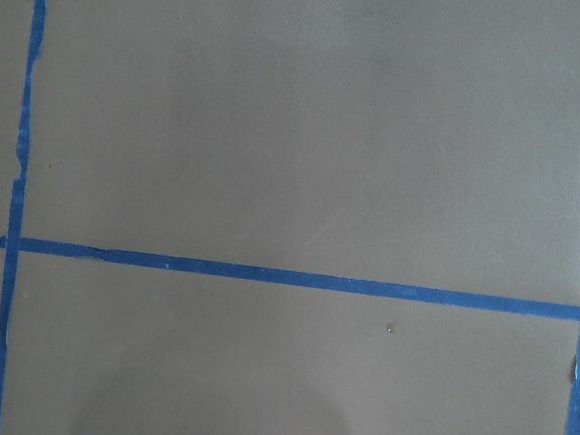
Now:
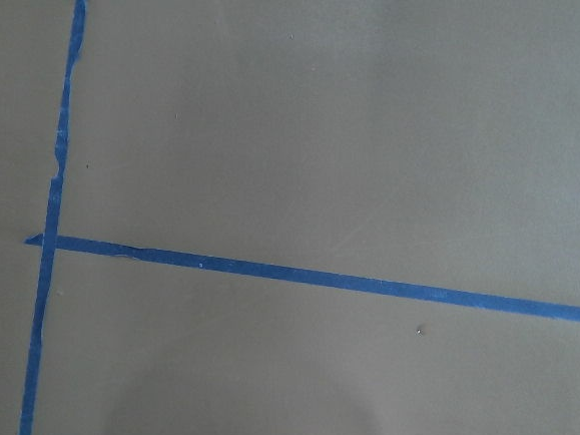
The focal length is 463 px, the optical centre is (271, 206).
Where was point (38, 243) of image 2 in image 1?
[1, 245]
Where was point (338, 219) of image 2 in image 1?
[305, 216]
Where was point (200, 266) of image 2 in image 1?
[167, 266]
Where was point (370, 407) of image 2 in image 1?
[340, 407]
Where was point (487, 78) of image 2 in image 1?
[455, 72]
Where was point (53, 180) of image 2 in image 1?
[15, 181]
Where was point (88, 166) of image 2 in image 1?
[51, 166]
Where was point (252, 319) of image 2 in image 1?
[221, 319]
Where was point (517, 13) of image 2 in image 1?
[484, 5]
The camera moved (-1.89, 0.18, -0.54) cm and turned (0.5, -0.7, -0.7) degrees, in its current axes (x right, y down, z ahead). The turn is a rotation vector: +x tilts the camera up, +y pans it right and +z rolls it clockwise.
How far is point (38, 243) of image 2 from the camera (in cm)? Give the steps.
In image 1: (1, 245)
Lens distortion: small
Without the rotation = (1, 245) rotated by (-0.5, 0.7, 0.7) degrees = (8, 246)
Shift in x = 8 − 38 = -30 px
Pixels from centre = 8 − 271 = -263 px
Depth = (focal length × move right − pixels from centre × move ahead) ÷ shift = (463 × (-1.89) − (-263) × (-0.54)) ÷ (-30) = (-875.07 − 142.02) ÷ (-30) = -1017.09 ÷ (-30) = 33.9 cm
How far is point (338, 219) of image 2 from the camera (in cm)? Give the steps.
In image 1: (305, 216)
Lens distortion: small
Without the rotation = (305, 216) rotated by (-0.5, 0.7, 0.7) degrees = (311, 221)
Shift in x = 311 − 338 = -27 px
Pixels from centre = 311 − 271 = 40 px
Depth = (focal length × move right − pixels from centre × move ahead) ÷ shift = (463 × (-1.89) − 40 × (-0.54)) ÷ (-27) = (-875.07 − (-21.6)) ÷ (-27) = -853.47 ÷ (-27) = 31.6 cm
